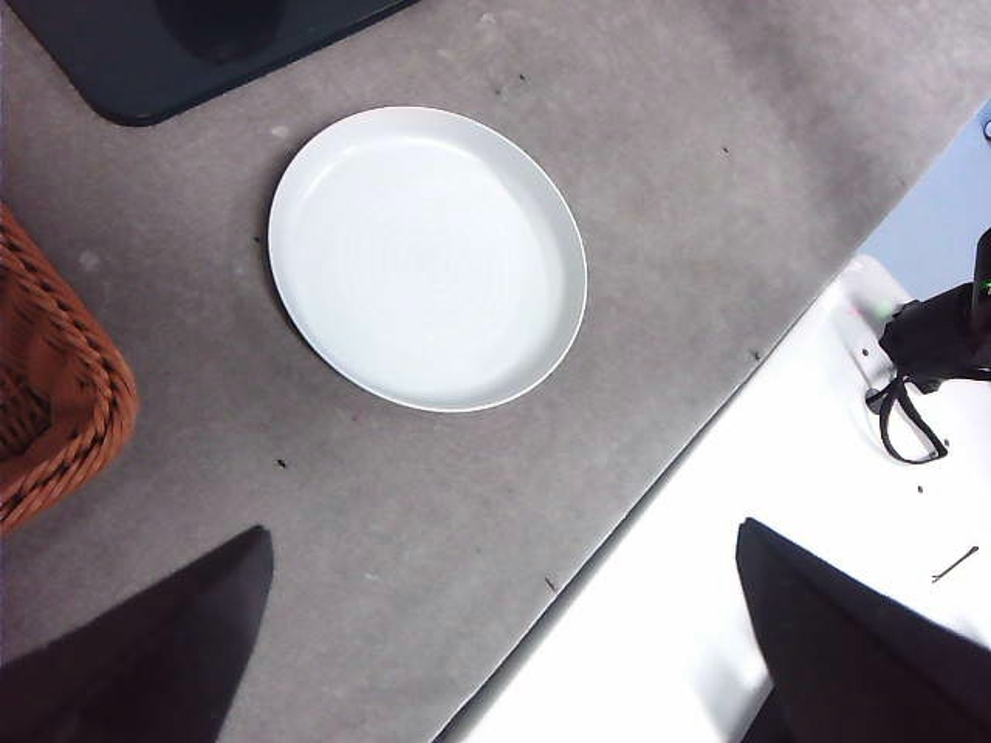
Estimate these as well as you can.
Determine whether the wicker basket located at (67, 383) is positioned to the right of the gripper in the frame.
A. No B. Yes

A

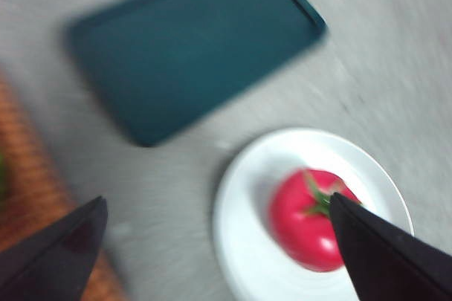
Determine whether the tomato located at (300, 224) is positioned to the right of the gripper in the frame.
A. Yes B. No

A

